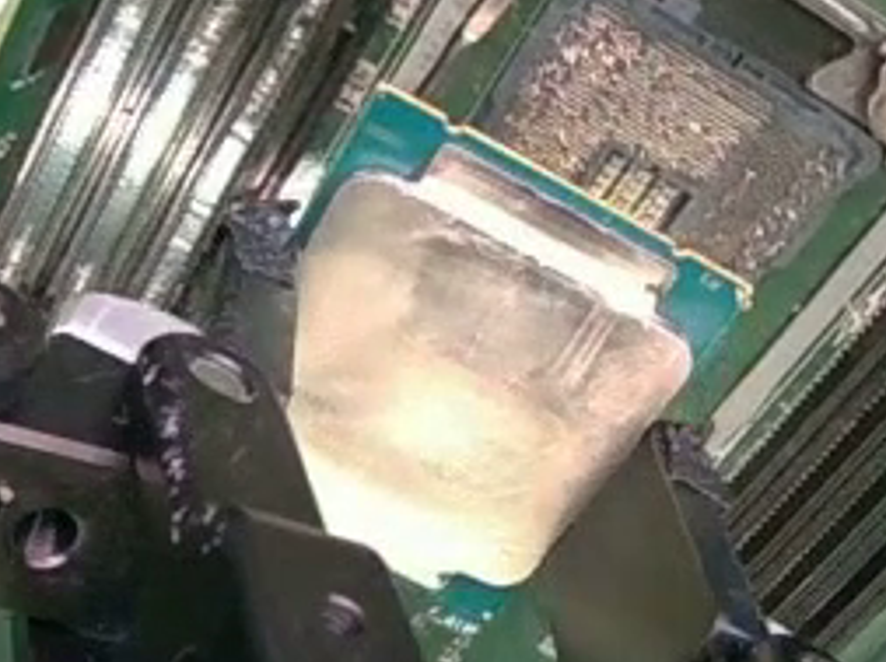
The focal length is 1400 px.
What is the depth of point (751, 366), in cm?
21.2
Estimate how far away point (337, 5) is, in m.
0.18
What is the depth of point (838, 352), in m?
0.21
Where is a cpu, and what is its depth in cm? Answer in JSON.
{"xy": [457, 359], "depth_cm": 14.2}
